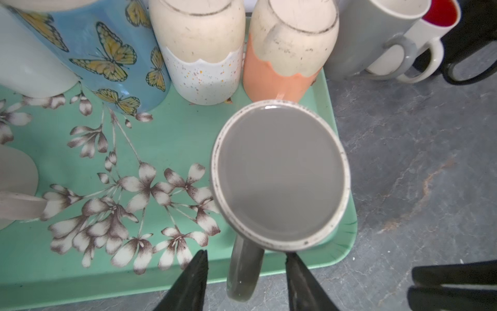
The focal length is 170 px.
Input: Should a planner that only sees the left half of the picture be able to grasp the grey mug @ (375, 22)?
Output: no
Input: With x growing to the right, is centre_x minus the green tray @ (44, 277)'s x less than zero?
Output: no
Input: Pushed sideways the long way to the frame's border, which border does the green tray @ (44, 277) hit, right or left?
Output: right
